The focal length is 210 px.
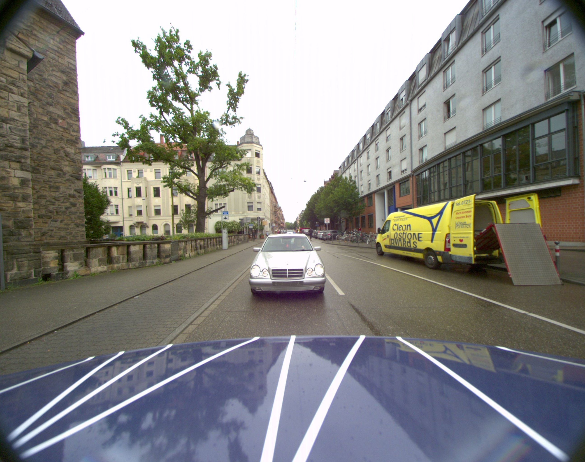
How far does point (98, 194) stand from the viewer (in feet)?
43.7

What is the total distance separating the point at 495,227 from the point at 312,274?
7.02m

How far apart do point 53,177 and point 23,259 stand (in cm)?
479

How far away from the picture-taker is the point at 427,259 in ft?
25.4

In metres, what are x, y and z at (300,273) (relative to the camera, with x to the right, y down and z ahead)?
(0.15, 0.86, 4.38)

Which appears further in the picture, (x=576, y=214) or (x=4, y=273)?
(x=576, y=214)

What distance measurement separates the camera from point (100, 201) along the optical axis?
42.8ft

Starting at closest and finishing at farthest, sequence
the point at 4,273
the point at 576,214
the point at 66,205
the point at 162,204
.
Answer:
the point at 4,273 < the point at 66,205 < the point at 576,214 < the point at 162,204

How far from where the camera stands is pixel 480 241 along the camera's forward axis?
6.05m

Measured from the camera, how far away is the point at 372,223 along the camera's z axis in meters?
35.9

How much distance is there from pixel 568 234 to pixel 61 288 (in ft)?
70.1

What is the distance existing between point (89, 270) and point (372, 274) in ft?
32.7

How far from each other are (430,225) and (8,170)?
13.2m

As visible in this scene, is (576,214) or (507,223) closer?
(507,223)

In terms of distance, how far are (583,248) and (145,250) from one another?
2017cm

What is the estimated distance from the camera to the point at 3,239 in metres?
5.52

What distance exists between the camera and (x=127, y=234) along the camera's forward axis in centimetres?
4038

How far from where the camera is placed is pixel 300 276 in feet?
14.2

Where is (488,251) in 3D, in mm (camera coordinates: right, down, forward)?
(6277, 581, 6601)

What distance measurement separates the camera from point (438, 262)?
719 cm

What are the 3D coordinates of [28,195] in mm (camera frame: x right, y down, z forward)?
(-7675, -1084, 5939)

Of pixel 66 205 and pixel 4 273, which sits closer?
pixel 4 273

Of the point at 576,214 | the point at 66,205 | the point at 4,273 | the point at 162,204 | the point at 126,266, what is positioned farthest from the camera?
the point at 162,204
